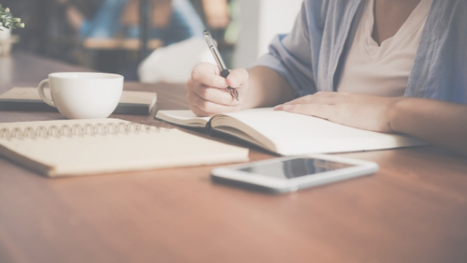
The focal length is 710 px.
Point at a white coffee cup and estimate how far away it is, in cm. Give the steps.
Location: (83, 93)
Edge pixels: (38, 92), (121, 94)
Size in pixels = sqrt((121 - 38)^2 + (94 - 92)^2) = 83 px
Physical size: about 9.6 cm
Distance = focal length * physical size / size in pixels = 710 * 9.6 / 83 = 82.1 cm
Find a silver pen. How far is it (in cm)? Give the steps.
Location: (219, 62)
Edge pixels: (204, 30), (237, 99)
Size in pixels = sqrt((237 - 204)^2 + (99 - 30)^2) = 76 px
Physical size: about 9.7 cm
Distance = focal length * physical size / size in pixels = 710 * 9.7 / 76 = 90.6 cm
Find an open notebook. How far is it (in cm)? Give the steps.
Location: (290, 130)
Edge pixels: (158, 115), (425, 143)
Size in pixels = sqrt((425 - 158)^2 + (143 - 115)^2) = 268 px
Physical size: about 28.9 cm
Distance = focal length * physical size / size in pixels = 710 * 28.9 / 268 = 76.6 cm
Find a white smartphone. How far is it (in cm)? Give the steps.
Location: (293, 173)
Edge pixels: (211, 176), (378, 166)
Size in pixels = sqrt((378 - 211)^2 + (176 - 166)^2) = 167 px
Physical size: about 14.9 cm
Distance = focal length * physical size / size in pixels = 710 * 14.9 / 167 = 63.3 cm
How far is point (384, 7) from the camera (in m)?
1.06
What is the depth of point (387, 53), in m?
1.02
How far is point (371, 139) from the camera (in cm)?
76.8
